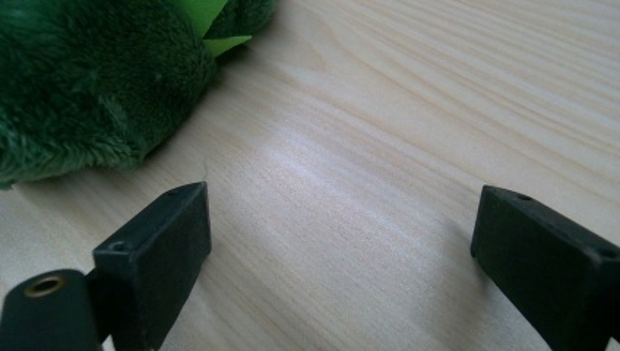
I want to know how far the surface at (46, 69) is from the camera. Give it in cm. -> 8.2 centimetres
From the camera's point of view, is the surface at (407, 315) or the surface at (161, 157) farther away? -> the surface at (161, 157)
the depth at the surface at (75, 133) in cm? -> 9.2 centimetres
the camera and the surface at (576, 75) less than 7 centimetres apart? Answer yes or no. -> no
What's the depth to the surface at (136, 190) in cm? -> 11.1 centimetres
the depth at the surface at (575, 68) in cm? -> 13.8 centimetres
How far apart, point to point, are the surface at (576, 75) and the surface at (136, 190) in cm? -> 18.5 centimetres
